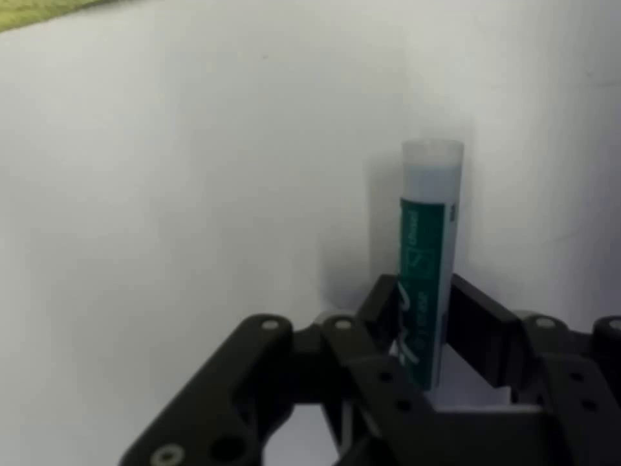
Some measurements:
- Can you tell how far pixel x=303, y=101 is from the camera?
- 171 millimetres
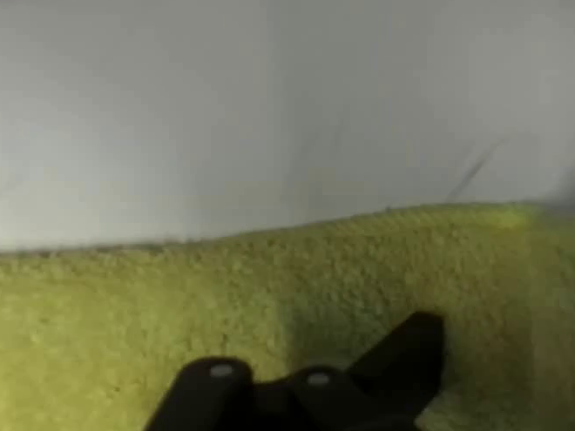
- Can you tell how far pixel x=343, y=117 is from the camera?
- 152 millimetres
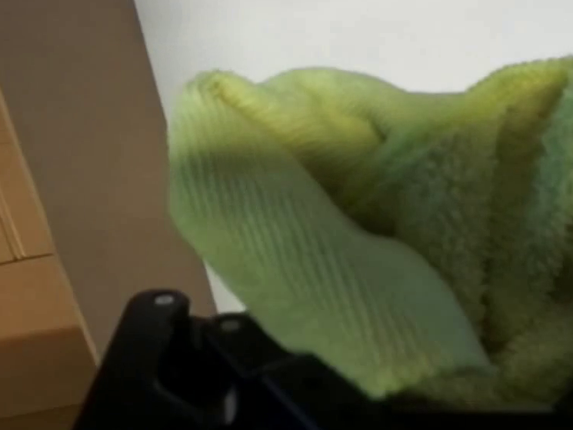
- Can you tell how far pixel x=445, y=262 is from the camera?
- 116 millimetres
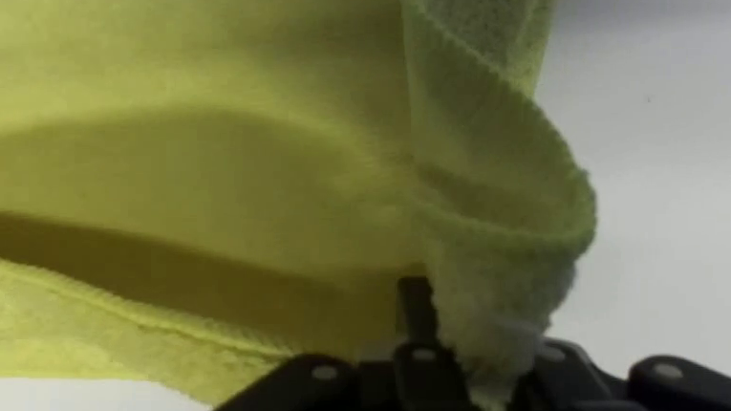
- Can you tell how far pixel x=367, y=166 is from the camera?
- 218 millimetres
